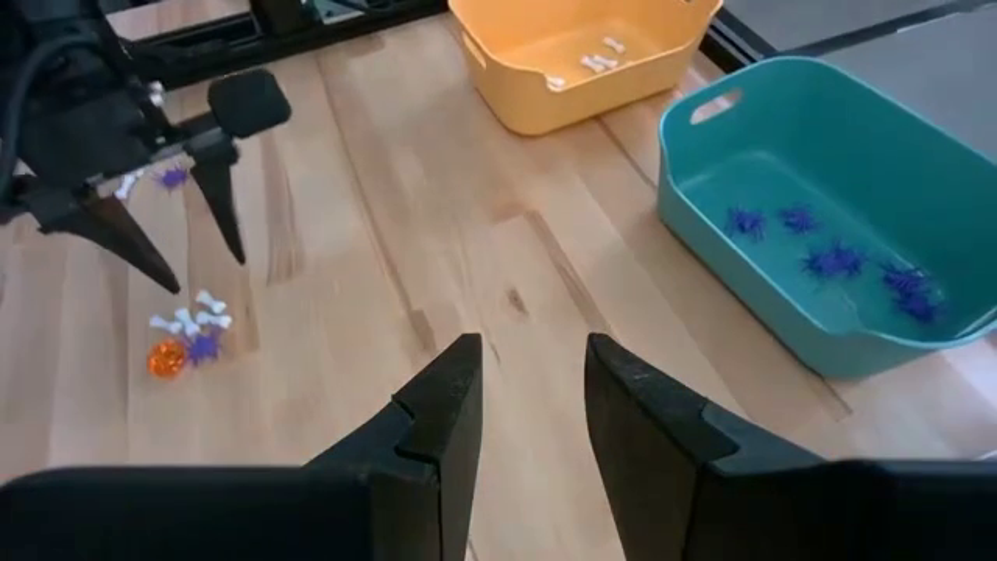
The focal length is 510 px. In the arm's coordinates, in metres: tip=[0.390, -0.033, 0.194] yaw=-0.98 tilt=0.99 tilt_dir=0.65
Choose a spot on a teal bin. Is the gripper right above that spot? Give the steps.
Teal bin: pixel (815, 147)
Where the gripper would land: (551, 528)
Error right in the image: about 0.211 m
Error up in the image: about 0.245 m
Image right, in the arm's axes = (cos(yaw), sin(yaw)) = (cos(-0.98), sin(-0.98)) = (0.557, -0.830)
Image up, in the arm's axes = (-sin(yaw), cos(yaw)) = (0.830, 0.557)
Move = error right * image right + error up * image up = 0.211 * (0.557, -0.830) + 0.245 * (0.830, 0.557) = (0.321, -0.039) m
New position = tip + move = (0.390, -0.033) + (0.321, -0.039) = (0.711, -0.072) m
Distance to move = sqrt(0.321^2 + (-0.039)^2) = 0.323 m
Lined up (within 0.02 m)? 0.323 >= 0.02, so no
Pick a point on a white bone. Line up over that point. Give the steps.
White bone: pixel (206, 298)
Where the gripper would land: (551, 528)
Error right in the image: about -0.237 m
Error up in the image: about 0.151 m
Image right, in the arm's axes = (cos(yaw), sin(yaw)) = (cos(-0.98), sin(-0.98)) = (0.557, -0.830)
Image up, in the arm's axes = (-sin(yaw), cos(yaw)) = (0.830, 0.557)
Move = error right * image right + error up * image up = -0.237 * (0.557, -0.830) + 0.151 * (0.830, 0.557) = (-0.007, 0.281) m
New position = tip + move = (0.390, -0.033) + (-0.007, 0.281) = (0.383, 0.248) m
Distance to move = sqrt((-0.007)^2 + 0.281^2) = 0.281 m
Lined up before the move (within 0.02 m)? 0.281 >= 0.02, so no
